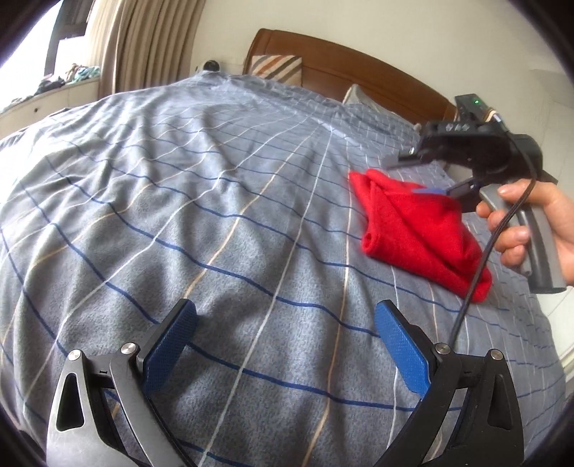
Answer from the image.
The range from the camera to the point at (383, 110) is 127 centimeters.
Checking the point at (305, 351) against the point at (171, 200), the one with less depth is the point at (305, 351).
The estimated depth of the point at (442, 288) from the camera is 19 centimeters.
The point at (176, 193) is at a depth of 18 centimeters.
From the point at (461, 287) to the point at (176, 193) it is 31 centimeters.
